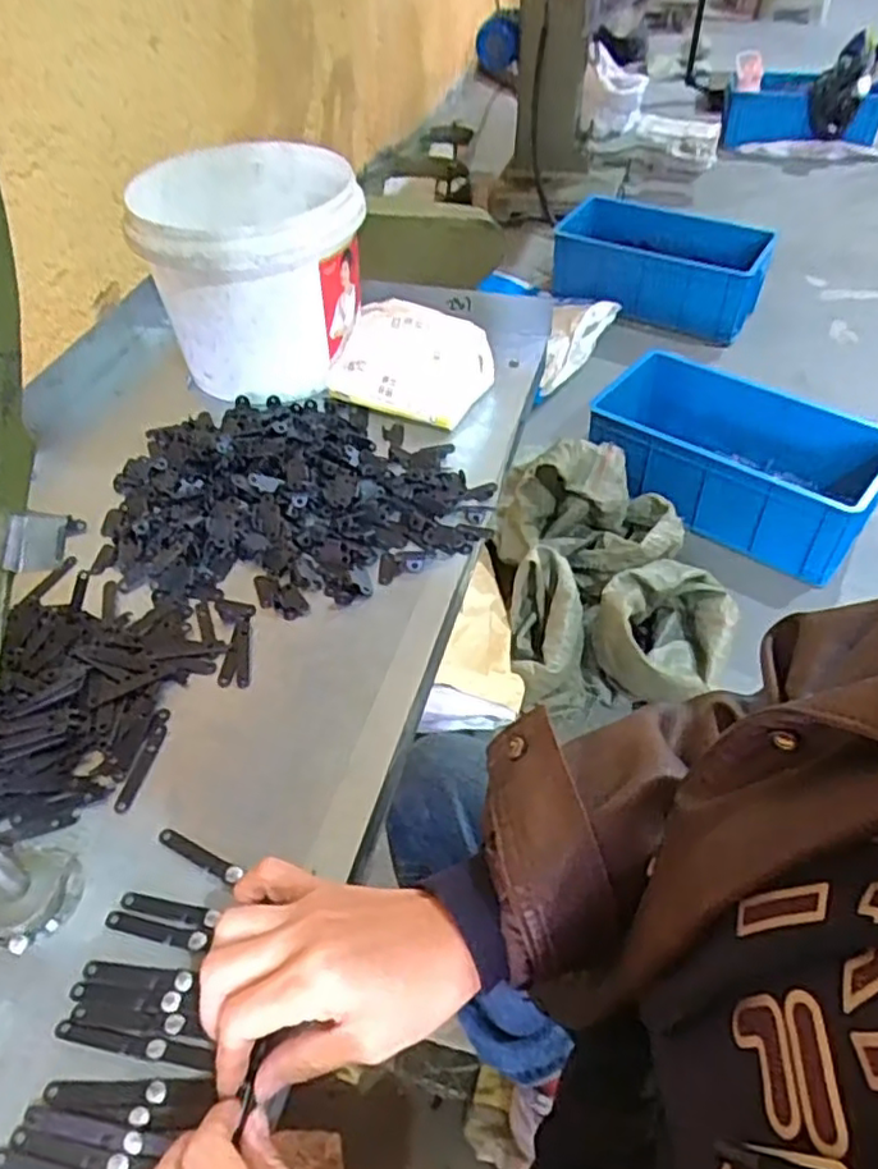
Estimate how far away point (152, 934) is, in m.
0.374
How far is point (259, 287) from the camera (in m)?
0.602
